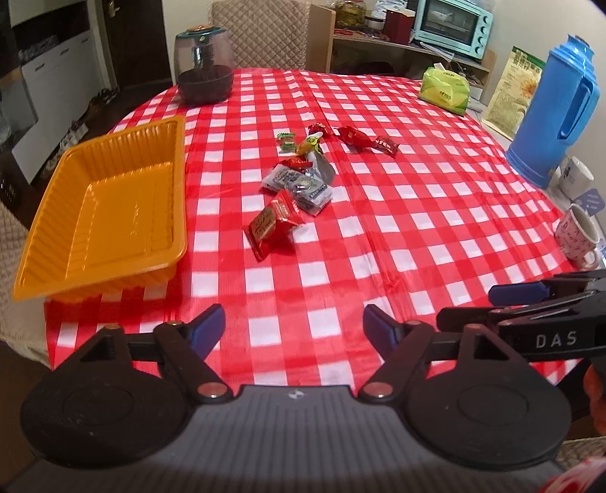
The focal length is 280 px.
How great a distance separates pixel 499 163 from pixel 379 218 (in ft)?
1.230

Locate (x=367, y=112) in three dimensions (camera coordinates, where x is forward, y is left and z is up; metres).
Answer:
(0.542, -0.152, 0.270)

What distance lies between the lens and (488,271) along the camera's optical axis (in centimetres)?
30.5

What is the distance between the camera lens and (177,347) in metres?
0.079

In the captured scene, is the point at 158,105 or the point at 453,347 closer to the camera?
the point at 453,347

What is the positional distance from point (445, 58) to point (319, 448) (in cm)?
142.5

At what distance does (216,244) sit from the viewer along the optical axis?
1.020ft

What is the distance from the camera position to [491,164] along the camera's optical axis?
0.456 m

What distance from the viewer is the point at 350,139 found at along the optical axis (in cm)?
44.0

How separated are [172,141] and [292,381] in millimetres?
368

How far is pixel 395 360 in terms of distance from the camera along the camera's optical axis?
0.073m

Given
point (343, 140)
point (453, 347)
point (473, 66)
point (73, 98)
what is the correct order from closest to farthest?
1. point (453, 347)
2. point (343, 140)
3. point (473, 66)
4. point (73, 98)

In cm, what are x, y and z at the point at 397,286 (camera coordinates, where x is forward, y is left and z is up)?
(28.6, -10.9, -5.0)

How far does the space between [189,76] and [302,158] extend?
0.310m

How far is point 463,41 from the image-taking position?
98.4 cm

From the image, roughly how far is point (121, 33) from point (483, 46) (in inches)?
127.93

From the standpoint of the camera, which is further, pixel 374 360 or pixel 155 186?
pixel 155 186

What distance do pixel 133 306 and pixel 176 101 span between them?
496 millimetres

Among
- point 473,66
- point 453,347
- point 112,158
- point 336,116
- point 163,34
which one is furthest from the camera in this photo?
point 163,34

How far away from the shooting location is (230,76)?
20.18 inches

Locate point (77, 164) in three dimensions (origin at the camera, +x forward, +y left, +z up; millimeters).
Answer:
(340, 348, 120)

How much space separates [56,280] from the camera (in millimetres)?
248

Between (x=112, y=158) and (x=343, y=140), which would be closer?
(x=112, y=158)
